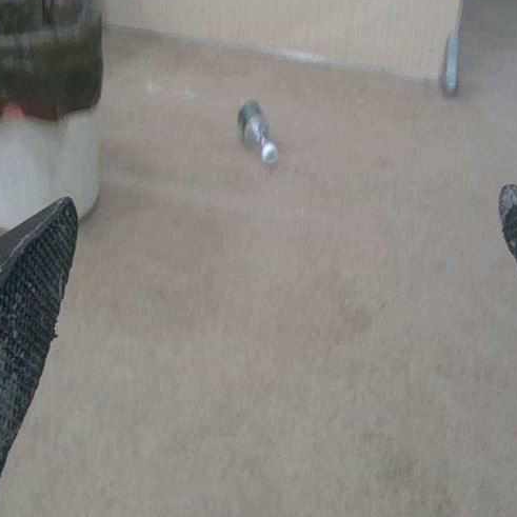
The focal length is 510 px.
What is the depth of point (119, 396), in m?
0.553
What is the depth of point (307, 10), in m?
1.507
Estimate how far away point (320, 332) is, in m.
0.664
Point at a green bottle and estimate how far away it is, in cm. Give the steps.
Location: (258, 133)
Edges: (243, 103), (268, 163)
Span in pixels = √((268 - 243)² + (163 - 103)²) = 65 px
Actual span ≈ 13.1 cm
Distance = focal length · actual span / span in pixels = 510 · 13.1 / 65 = 102.8 cm
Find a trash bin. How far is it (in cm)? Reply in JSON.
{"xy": [24, 107], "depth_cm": 69.9}
